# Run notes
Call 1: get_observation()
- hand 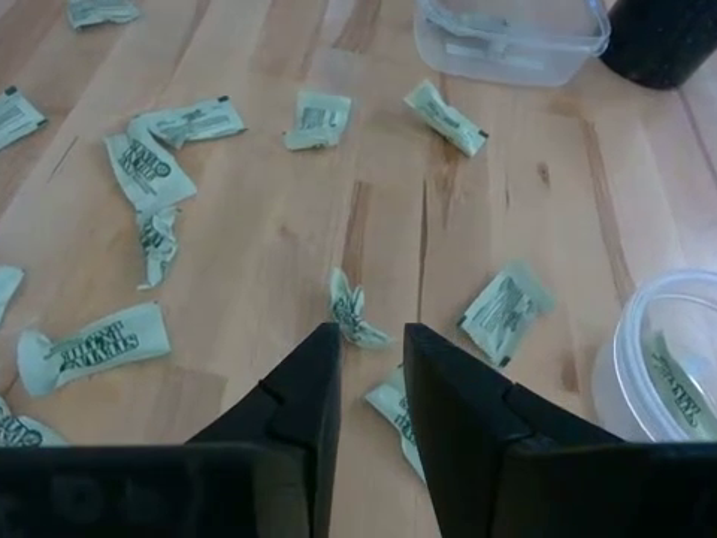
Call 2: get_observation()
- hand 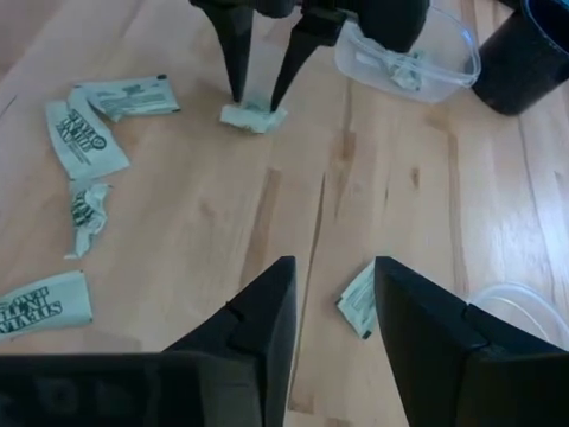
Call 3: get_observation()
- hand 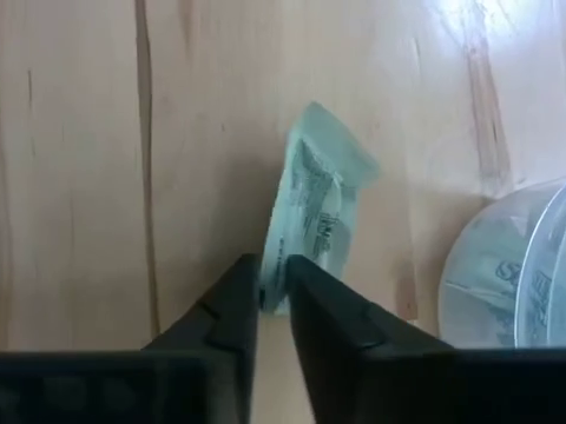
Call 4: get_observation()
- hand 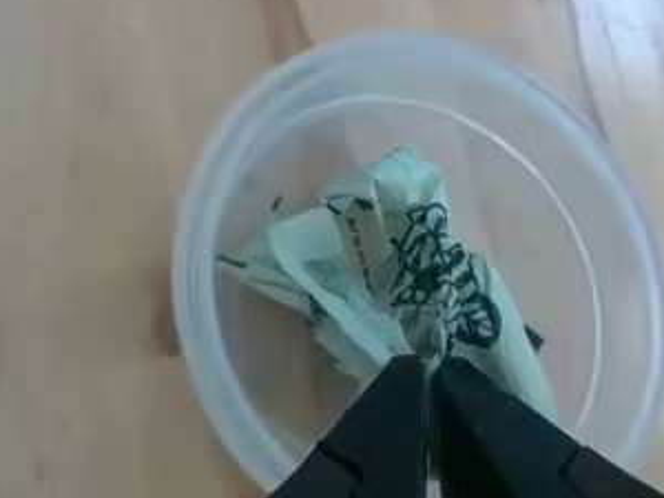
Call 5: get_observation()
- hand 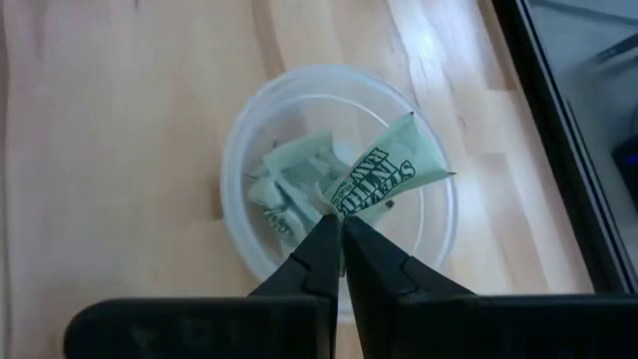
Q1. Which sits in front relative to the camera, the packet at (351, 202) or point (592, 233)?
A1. packet at (351, 202)

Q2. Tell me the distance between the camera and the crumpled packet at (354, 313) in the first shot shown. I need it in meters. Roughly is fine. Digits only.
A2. 0.25

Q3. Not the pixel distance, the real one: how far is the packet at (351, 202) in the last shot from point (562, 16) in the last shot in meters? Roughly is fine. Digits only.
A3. 2.95

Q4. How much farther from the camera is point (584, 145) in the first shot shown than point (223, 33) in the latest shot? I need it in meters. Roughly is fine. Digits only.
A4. 0.18

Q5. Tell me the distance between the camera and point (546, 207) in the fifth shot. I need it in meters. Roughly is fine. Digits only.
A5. 0.26

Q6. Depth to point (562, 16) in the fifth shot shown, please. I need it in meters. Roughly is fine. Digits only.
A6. 2.24

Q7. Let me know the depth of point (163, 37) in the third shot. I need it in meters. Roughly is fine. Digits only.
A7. 0.10

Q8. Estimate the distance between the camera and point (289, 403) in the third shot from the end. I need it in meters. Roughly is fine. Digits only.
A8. 0.11

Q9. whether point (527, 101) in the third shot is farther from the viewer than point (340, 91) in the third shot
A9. Yes.

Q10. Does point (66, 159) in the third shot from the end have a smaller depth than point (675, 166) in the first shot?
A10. Yes.

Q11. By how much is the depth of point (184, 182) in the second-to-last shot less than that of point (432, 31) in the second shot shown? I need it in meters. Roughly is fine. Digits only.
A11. 0.24

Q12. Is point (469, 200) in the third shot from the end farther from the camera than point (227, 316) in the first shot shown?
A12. No.

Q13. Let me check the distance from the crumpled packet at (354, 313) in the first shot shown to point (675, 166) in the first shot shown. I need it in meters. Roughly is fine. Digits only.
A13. 0.28

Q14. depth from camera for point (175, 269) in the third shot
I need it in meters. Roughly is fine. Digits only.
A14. 0.10

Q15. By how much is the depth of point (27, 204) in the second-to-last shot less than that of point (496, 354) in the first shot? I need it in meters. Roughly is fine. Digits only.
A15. 0.08

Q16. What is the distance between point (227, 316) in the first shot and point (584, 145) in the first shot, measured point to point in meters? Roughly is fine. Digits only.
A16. 0.28

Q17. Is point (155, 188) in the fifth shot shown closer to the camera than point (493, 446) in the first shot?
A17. No.

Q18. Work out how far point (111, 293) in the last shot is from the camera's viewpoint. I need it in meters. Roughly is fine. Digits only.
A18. 0.13

